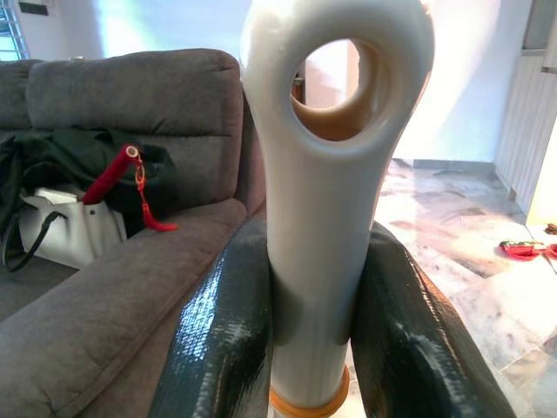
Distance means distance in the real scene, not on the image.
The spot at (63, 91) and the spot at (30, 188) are 328 mm apart.
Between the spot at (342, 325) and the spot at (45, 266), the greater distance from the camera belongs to the spot at (45, 266).
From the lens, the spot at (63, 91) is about 1017 mm away.
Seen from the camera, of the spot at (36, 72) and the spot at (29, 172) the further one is the spot at (36, 72).
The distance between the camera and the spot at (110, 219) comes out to 849 mm.
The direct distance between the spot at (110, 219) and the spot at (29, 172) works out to 229 mm.
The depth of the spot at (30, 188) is 866 mm.
